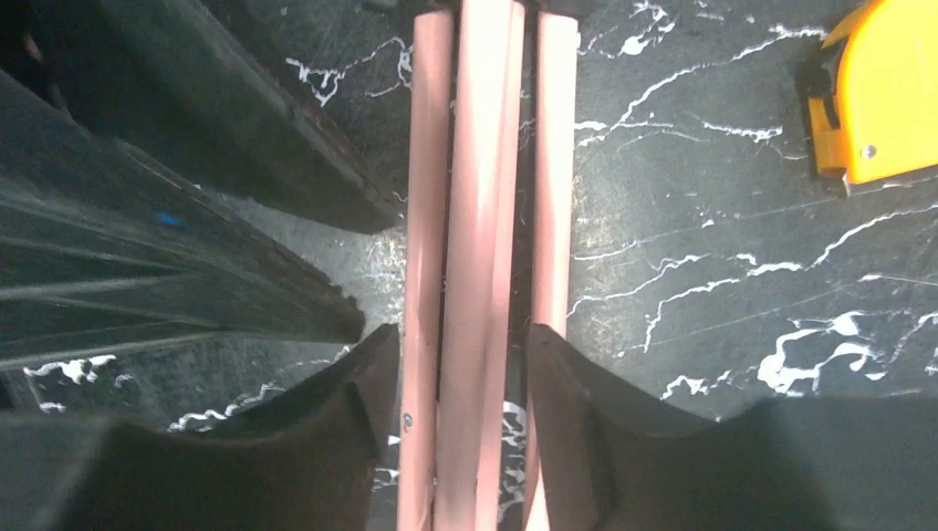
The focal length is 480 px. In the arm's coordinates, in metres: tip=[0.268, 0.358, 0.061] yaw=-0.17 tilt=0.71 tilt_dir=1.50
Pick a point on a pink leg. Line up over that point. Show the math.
Pink leg: pixel (431, 76)
Where the gripper would land: (463, 331)
Offset right in the picture: about -0.011 m
Offset up in the picture: about 0.079 m
Picture right, in the arm's axes = (cos(yaw), sin(yaw)) = (cos(-0.17), sin(-0.17)) = (0.986, -0.169)
Picture up, in the arm's axes = (-sin(yaw), cos(yaw)) = (0.169, 0.986)
Move = offset right * picture right + offset up * picture up = -0.011 * (0.986, -0.169) + 0.079 * (0.169, 0.986) = (0.003, 0.080) m
Goal = tip + move = (0.268, 0.358) + (0.003, 0.080) = (0.271, 0.438) m
Length of the move = sqrt(0.003^2 + 0.080^2) = 0.080 m
Lined up before the move (within 0.02 m)? 0.080 >= 0.02, so no
